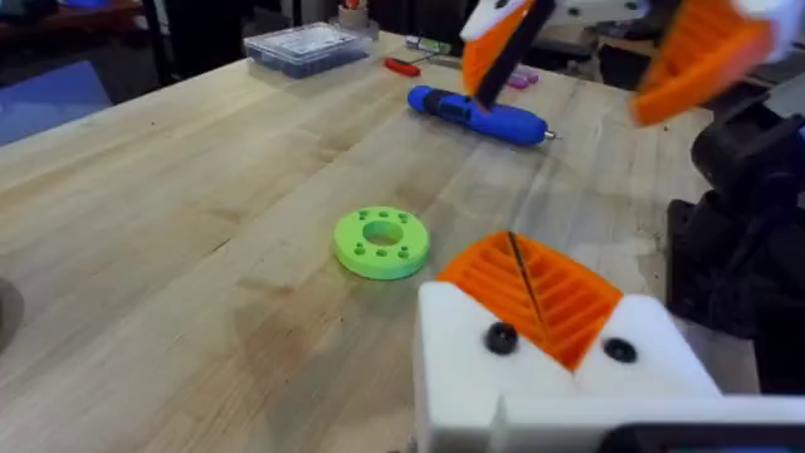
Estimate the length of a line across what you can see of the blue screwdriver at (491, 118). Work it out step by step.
Real size ≈ 22.1 cm
Edge pixels: (409, 95), (554, 136)
Apparent size = √((554 − 409)² + (136 − 95)²) = 151 px
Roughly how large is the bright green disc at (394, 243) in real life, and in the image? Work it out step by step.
Real size ≈ 8.5 cm
Edge pixels: (333, 243), (428, 243)
Apparent size = 428 − 333 = 95 px
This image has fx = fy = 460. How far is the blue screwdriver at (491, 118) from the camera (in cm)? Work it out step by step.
Depth = focal length × real size ÷ apparent size = 460 × 22.1 ÷ 151 = 67.3 cm
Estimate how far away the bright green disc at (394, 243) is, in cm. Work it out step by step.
Depth = focal length × real size ÷ apparent size = 460 × 8.5 ÷ 95 = 41.2 cm
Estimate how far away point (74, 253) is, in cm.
39.3
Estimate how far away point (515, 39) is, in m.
0.294
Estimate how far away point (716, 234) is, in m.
0.409
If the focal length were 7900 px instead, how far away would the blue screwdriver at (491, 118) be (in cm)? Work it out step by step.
Depth = focal length × real size ÷ apparent size = 7900 × 22.1 ÷ 151 = 1156.2 cm
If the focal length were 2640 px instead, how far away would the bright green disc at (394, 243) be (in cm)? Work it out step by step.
Depth = focal length × real size ÷ apparent size = 2640 × 8.5 ÷ 95 = 236.2 cm
